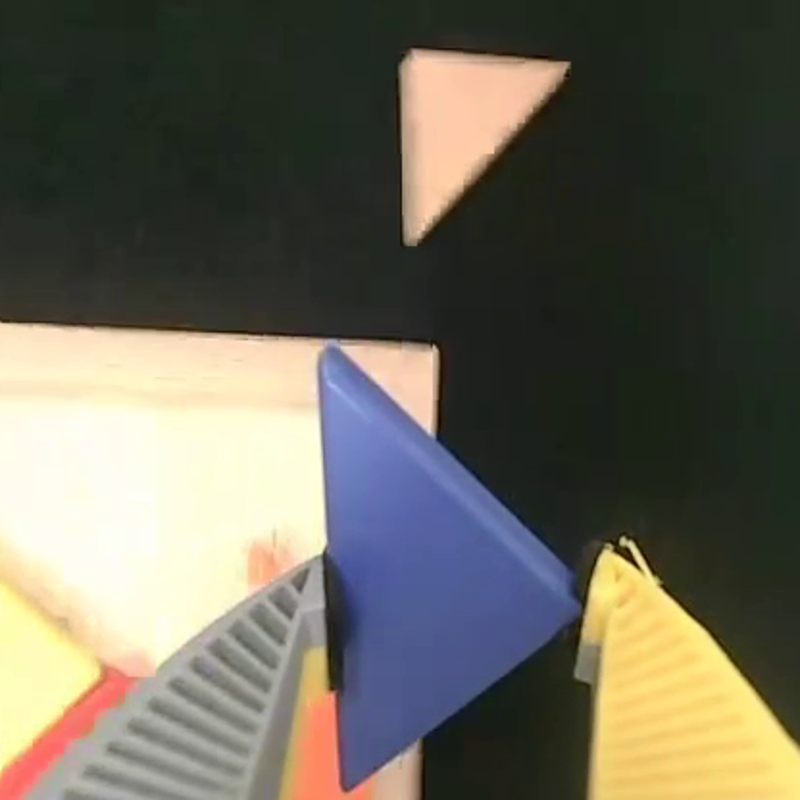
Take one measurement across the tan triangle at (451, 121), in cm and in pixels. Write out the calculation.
Physical size ~ 2.5 cm
Edge pixels: (399, 74), (493, 159)
Apparent size = sqrt((493 - 399)**2 + (159 - 74)**2) = 127 px
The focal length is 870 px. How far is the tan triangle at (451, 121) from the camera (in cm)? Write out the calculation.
Depth = focal length * physical size / apparent size = 870 * 2.5 / 127 = 17.1 cm
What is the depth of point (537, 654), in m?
0.20
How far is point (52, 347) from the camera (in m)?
0.15
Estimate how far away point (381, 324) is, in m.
0.18
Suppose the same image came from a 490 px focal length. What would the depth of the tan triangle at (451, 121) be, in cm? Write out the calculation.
Depth = focal length * physical size / apparent size = 490 * 2.5 / 127 = 9.6 cm
